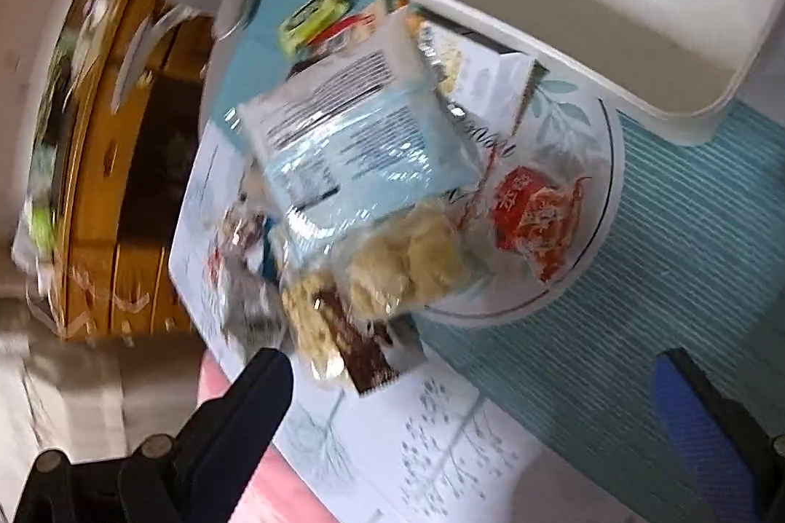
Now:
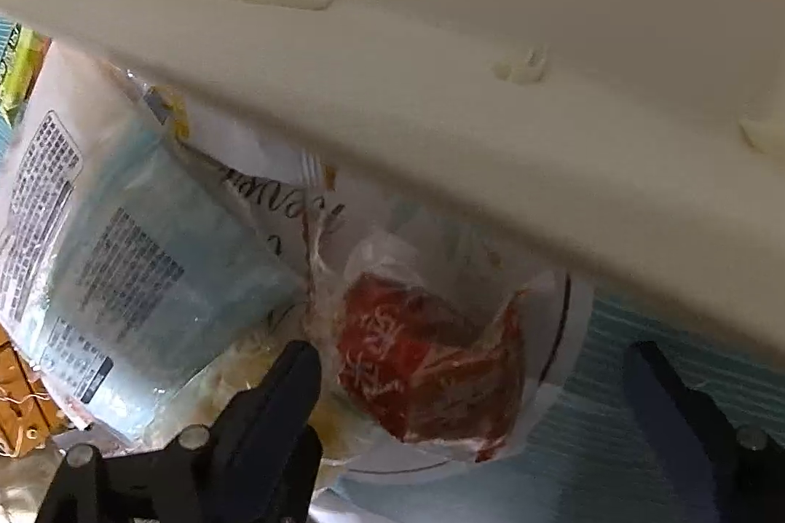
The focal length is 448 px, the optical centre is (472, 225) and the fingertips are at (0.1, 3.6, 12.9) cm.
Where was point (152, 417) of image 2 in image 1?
[344, 228]
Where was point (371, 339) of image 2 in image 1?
[516, 184]
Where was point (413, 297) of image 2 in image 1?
[540, 173]
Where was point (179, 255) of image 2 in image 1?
[426, 139]
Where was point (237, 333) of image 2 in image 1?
[428, 194]
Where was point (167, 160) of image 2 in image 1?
[436, 98]
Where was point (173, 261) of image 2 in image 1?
[422, 140]
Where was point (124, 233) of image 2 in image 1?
[402, 119]
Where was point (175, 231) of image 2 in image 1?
[430, 128]
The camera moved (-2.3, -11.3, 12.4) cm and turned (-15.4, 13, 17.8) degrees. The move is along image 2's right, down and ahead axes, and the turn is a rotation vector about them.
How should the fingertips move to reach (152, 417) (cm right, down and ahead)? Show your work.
Same point in image 1: (344, 228)
Lens distortion: too large to triangulate
Estimated depth: about 14.6 cm
Right of the camera: about -14.1 cm
Down from the camera: about 8.4 cm
Offset = (right, down, depth) - fingertips = (-14.1, 8.4, 14.6) - (0.1, 3.6, 12.9) = (-14.2, 4.8, 1.7) cm
If I closed now, would that point be between the fingertips? no
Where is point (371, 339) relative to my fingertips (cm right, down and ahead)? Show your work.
Same point in image 1: (516, 184)
Lens distortion: small
With the camera's turn undone = (516, 184) rotated by (15.4, -13, -17.8) degrees = (379, 61)
Shift in y = 61 - 339 = -278 px
Pixels from centre = 61 - 225 = -164 px
Depth = (focal length * move down - pixels from centre * move ahead) / shift = (448 * (-11.3) - (-164) * 12.4) / (-278) = (-5062.4 - (-2033.6)) / (-278) = -3028.8 / (-278) = 10.9 cm
Right of the camera: about -2.6 cm
Down from the camera: about 2.9 cm
Offset = (right, down, depth) - fingertips = (-2.6, 2.9, 10.9) - (0.1, 3.6, 12.9) = (-2.7, -0.7, -2.0) cm
If I closed now, would that point be between the fingertips? maybe
